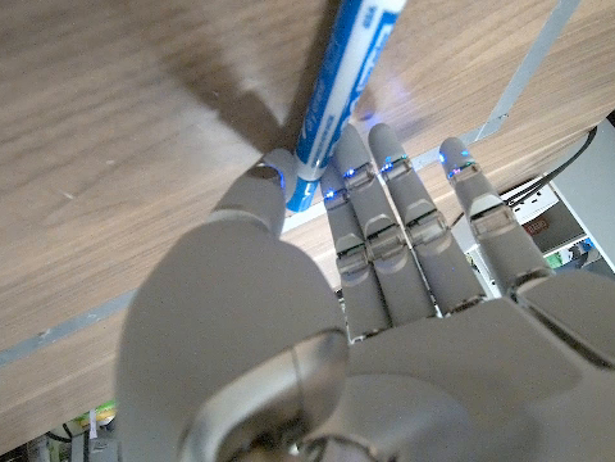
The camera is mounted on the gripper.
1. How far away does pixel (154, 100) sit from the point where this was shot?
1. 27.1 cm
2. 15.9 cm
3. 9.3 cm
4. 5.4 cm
3
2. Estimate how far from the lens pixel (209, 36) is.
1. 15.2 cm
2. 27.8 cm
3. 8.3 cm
3
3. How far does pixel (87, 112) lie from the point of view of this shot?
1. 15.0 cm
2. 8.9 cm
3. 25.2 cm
2
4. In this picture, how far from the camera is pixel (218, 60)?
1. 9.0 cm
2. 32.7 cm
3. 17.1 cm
1
